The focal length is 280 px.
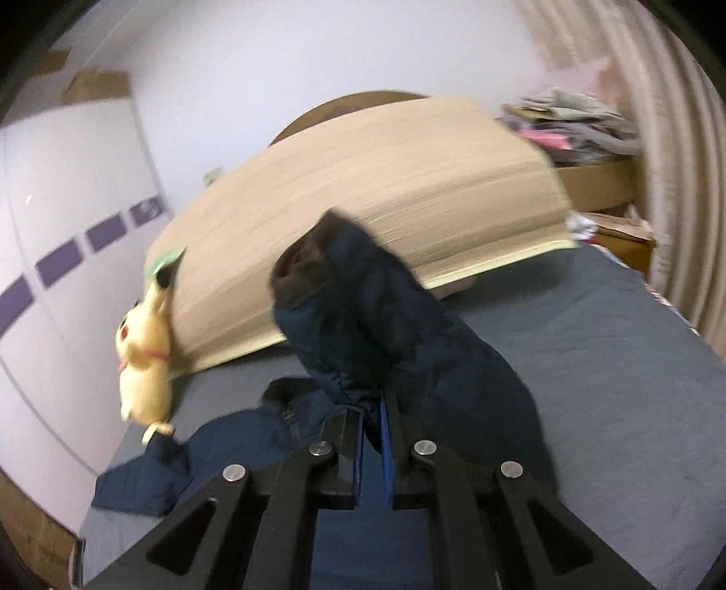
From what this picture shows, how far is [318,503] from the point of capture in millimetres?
69

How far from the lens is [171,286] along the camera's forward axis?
584 millimetres

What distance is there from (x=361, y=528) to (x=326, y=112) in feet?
5.378

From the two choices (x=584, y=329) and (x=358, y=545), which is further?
(x=584, y=329)

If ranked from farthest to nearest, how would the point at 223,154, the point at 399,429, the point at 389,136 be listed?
1. the point at 223,154
2. the point at 389,136
3. the point at 399,429

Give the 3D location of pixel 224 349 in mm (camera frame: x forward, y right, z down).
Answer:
(611, -345, 66)

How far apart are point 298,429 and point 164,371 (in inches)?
16.77

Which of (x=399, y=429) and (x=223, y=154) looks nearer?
(x=399, y=429)

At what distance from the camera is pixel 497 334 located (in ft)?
1.542

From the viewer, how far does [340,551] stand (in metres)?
0.229

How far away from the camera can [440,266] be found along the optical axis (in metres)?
0.441

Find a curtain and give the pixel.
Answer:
[657, 159]

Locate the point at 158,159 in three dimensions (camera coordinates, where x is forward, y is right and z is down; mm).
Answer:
(1242, -1418, -1101)

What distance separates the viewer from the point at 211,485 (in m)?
0.060

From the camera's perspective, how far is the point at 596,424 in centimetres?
25.7

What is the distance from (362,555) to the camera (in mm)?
219

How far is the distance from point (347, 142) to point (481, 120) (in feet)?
0.963
